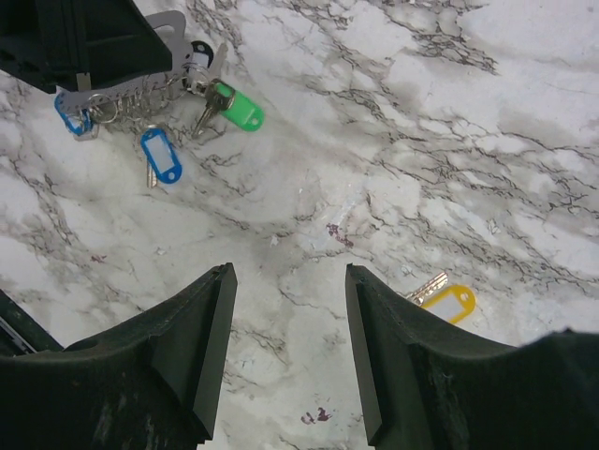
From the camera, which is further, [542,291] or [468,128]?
[468,128]

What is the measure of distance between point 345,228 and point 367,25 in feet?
0.546

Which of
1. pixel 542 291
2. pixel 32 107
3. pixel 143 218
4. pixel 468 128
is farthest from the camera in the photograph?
pixel 32 107

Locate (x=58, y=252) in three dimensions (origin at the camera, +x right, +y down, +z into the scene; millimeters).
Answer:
(-212, 22, 316)

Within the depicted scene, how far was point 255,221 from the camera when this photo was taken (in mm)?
291

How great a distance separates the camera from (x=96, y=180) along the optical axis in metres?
0.318

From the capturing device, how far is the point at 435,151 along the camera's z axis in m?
0.275

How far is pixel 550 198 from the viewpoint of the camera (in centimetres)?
25.9

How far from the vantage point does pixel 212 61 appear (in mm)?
312

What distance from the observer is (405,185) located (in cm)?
27.6

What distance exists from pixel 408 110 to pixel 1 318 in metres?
0.390

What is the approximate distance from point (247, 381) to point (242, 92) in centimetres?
23.1

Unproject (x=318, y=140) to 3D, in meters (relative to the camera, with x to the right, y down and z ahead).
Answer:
(0.013, -0.069, 0.291)

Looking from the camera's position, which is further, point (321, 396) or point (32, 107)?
point (32, 107)

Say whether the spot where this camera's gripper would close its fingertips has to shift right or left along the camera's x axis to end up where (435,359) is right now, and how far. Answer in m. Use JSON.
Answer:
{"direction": "right", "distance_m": 0.025}

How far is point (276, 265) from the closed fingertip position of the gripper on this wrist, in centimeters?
13.6

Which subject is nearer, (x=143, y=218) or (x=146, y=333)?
(x=146, y=333)

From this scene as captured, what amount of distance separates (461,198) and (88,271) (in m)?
0.307

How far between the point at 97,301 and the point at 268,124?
204mm

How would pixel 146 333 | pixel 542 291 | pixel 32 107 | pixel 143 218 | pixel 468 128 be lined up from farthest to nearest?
1. pixel 32 107
2. pixel 143 218
3. pixel 468 128
4. pixel 542 291
5. pixel 146 333

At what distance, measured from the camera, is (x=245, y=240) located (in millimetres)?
290

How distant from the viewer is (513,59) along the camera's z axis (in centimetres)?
27.5

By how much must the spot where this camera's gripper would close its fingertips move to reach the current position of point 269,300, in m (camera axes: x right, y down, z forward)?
(-0.020, 0.036, 0.132)

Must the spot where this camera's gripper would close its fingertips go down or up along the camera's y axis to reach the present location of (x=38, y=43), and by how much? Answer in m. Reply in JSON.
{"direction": "up", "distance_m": 0.102}

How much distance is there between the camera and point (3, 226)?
0.328 metres

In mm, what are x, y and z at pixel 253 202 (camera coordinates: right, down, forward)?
(-39, -20, 293)

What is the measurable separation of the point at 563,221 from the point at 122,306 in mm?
343
